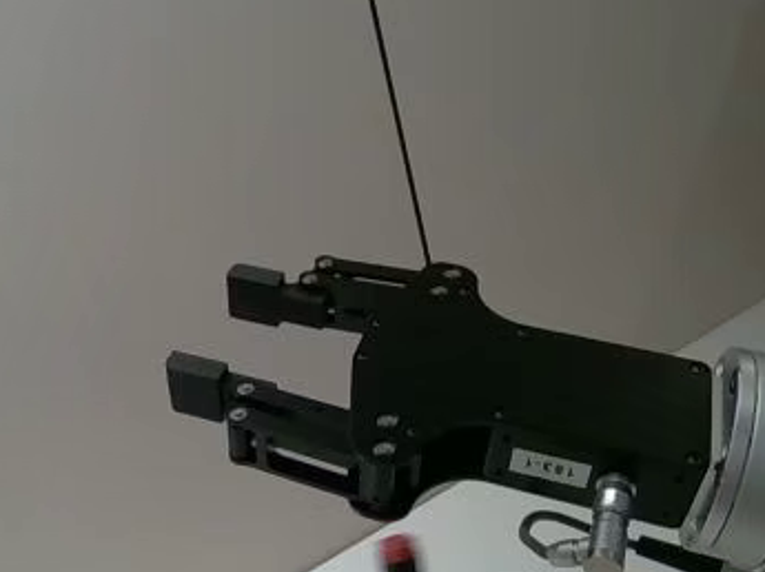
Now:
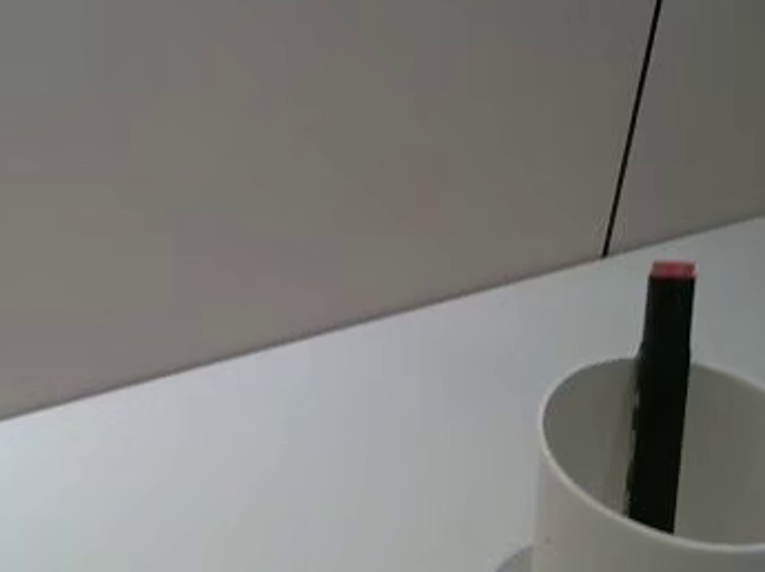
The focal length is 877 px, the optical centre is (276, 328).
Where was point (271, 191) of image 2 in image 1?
[144, 513]
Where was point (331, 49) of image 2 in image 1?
[158, 390]
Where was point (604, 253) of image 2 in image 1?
hidden
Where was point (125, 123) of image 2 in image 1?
[0, 499]
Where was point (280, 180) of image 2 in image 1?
[149, 502]
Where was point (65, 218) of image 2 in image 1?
out of view
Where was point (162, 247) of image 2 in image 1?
out of view
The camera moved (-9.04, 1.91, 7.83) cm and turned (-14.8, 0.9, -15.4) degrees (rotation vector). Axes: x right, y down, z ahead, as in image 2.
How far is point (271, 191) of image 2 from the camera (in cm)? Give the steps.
Match in image 1: (144, 513)
Lens distortion: small
Without the rotation = (144, 513) rotated by (14.8, -0.9, 15.4) degrees = (118, 244)
Parallax in x = 118 - 271 = -153 px
Pixels from centre = 118 - 276 = -158 px
Depth = (focal length * move right - pixels from centre * move ahead) / parallax = (877 * (-9.04) - (-158) * 7.83) / (-153) = (-7928.08 - (-1237.14)) / (-153) = -6690.94 / (-153) = 43.7 cm
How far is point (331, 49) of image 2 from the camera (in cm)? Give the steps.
Match in image 1: (158, 390)
Lens distortion: small
Without the rotation = (158, 390) rotated by (14.8, -0.9, 15.4) degrees = (160, 127)
Parallax in x = 160 - 331 = -171 px
Pixels from centre = 160 - 276 = -116 px
Depth = (focal length * move right - pixels from centre * move ahead) / parallax = (877 * (-9.04) - (-116) * 7.83) / (-171) = (-7928.08 - (-908.28)) / (-171) = -7019.8 / (-171) = 41.1 cm
